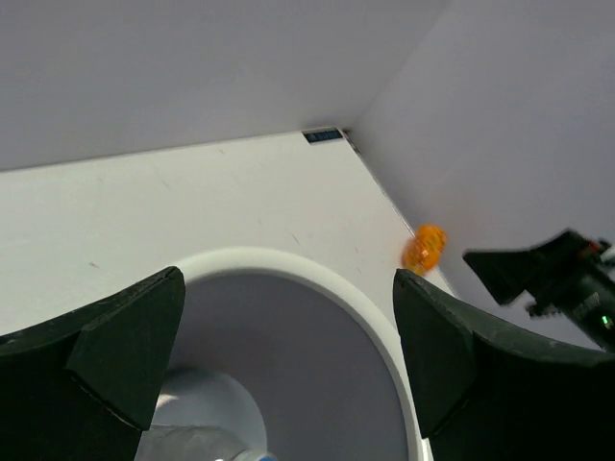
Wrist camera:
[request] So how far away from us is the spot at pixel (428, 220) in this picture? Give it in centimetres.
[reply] 84.1 cm
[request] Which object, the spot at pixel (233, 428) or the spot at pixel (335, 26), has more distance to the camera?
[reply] The spot at pixel (335, 26)
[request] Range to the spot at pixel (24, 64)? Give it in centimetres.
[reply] 40.0 cm
